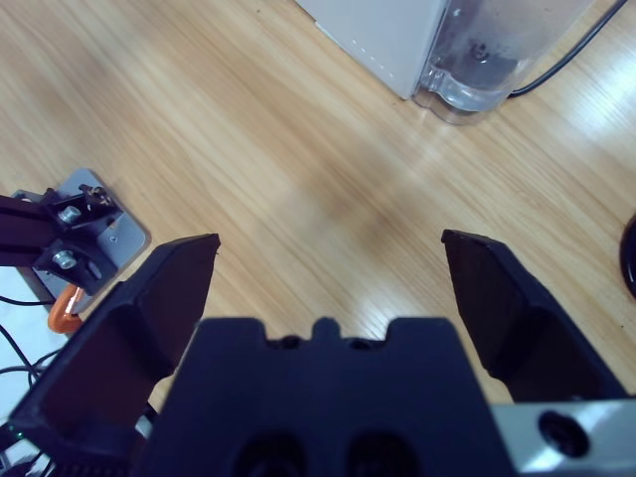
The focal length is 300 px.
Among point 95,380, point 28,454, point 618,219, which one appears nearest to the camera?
point 95,380

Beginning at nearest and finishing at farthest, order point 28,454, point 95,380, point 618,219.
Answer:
point 95,380 < point 618,219 < point 28,454

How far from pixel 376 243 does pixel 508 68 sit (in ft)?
0.534

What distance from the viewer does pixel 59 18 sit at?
32.5 cm

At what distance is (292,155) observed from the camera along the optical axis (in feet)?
0.954

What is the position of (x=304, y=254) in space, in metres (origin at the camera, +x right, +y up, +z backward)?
(-0.020, -0.003, -0.282)

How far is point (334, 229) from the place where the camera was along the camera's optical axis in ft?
0.925

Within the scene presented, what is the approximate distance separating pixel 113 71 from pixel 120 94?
31 millimetres

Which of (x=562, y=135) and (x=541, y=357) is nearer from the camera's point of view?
(x=541, y=357)

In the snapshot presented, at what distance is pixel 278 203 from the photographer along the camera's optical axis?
0.945 ft

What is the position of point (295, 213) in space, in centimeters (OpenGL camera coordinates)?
(-2.9, 3.8, -28.6)

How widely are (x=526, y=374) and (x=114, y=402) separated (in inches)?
4.29

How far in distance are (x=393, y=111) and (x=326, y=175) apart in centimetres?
8.9

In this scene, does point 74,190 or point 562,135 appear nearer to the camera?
point 562,135

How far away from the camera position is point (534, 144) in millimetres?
273

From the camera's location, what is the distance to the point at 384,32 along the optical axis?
0.233 metres

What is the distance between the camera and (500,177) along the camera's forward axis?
0.274 meters

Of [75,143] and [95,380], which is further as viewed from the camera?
[75,143]

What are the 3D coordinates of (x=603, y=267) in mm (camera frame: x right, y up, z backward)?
(250, -14, -261)

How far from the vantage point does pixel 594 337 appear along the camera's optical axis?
257mm

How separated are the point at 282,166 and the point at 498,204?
8.13 inches

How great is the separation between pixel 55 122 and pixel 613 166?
568 mm

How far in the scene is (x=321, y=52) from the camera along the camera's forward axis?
11.68 inches
